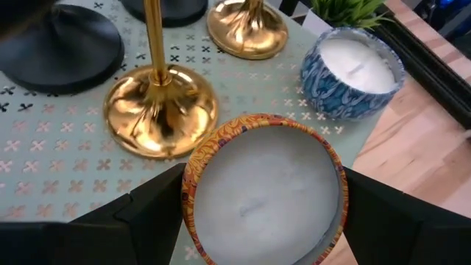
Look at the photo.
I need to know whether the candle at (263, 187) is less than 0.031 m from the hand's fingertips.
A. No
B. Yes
B.
